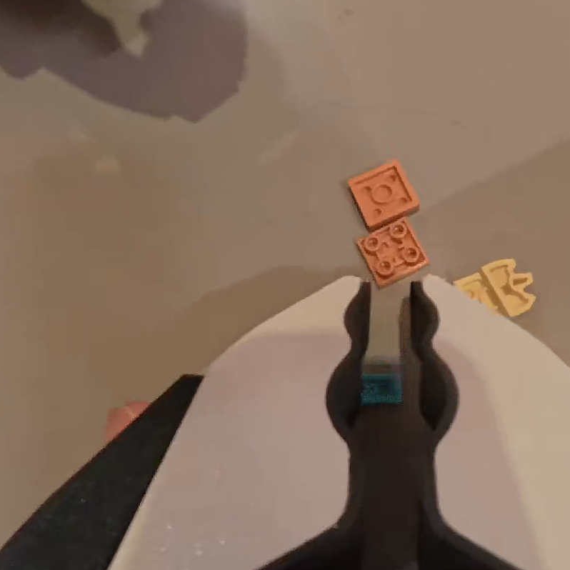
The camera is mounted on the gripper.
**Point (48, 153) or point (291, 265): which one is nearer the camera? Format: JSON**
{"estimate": "point (291, 265)"}

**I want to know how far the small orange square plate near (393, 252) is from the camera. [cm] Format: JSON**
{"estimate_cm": 16.2}

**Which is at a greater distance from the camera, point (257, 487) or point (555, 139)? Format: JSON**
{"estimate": "point (555, 139)"}

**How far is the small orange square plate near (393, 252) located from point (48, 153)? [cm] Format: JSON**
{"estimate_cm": 11.8}

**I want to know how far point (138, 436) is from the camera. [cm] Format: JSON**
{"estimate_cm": 8.7}

